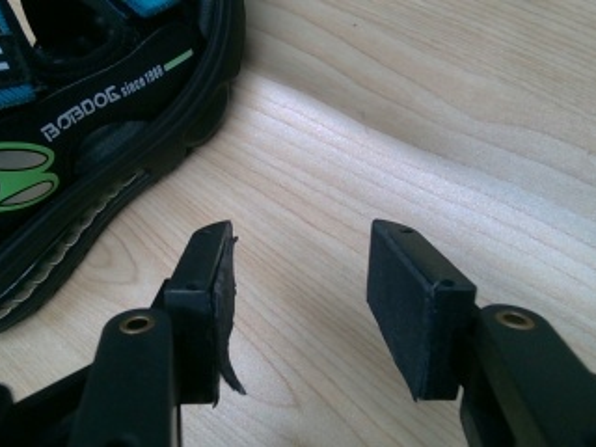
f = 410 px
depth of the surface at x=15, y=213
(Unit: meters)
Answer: 0.125
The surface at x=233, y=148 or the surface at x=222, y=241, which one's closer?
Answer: surface at x=222, y=241
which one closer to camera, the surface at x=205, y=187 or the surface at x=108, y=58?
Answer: surface at x=108, y=58
